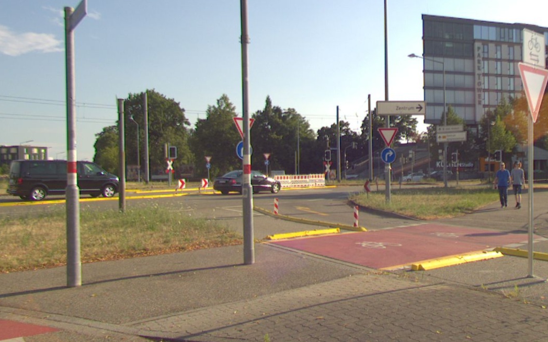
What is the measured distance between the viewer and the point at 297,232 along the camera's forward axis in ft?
41.4

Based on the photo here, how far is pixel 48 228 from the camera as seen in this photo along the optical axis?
13750mm

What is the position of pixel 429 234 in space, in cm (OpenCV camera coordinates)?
(356, 143, 1157)

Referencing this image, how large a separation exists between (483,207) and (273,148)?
56.5m

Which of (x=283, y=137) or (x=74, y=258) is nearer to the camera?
(x=74, y=258)

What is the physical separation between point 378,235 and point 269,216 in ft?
20.6

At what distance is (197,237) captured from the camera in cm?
1072

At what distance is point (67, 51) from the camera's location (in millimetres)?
7286

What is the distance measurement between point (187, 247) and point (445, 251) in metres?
4.76

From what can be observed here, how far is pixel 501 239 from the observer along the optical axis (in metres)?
10.3

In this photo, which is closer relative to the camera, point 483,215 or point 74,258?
point 74,258

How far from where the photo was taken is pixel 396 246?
9.74 metres

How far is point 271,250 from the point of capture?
31.6 ft

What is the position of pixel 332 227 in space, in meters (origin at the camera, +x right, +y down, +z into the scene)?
(1.57, 1.45, 13.75)

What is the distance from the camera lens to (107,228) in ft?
40.9

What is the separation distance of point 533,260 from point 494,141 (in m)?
62.2

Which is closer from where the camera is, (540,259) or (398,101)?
(540,259)

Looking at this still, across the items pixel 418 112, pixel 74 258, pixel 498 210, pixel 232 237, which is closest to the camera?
pixel 74 258

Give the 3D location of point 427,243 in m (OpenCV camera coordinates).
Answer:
(3.04, 1.40, 10.01)

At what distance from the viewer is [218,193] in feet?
104

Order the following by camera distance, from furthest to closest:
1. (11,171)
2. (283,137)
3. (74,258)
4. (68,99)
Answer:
(283,137), (11,171), (74,258), (68,99)

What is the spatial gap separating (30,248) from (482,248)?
8.26 metres

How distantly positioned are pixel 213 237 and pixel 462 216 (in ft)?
30.9
